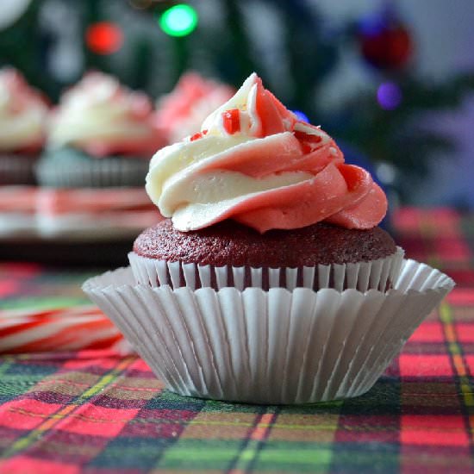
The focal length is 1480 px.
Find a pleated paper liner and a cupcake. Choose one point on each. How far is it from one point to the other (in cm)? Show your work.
Pleated paper liner: at (269, 335), depth ≈ 37.3 cm
Cupcake: at (265, 265), depth ≈ 37.9 cm
Difference in the image plane ≈ 1.7 cm
Depth difference = 37.9 - 37.3 = 0.6 cm
Distance = √(difference in the image plane² + depth difference²) = √(1.7² + 0.6²) = 1.8 cm
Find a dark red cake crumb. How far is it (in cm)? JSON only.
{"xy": [263, 245], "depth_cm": 38.1}
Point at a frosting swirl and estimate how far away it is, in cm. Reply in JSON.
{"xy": [260, 172], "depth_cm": 38.8}
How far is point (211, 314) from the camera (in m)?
0.374
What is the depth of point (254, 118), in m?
0.396
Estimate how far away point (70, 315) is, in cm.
46.3
